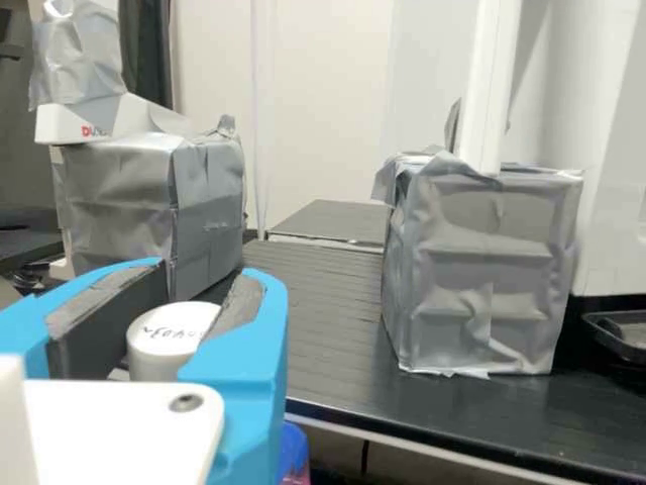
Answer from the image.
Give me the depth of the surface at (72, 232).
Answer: 32.0 centimetres
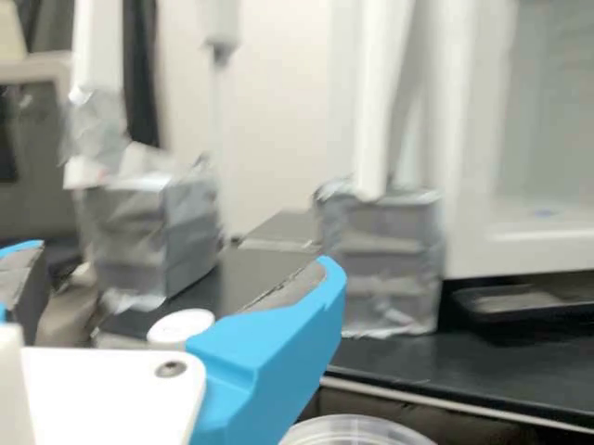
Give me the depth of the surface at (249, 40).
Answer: 114.5 centimetres
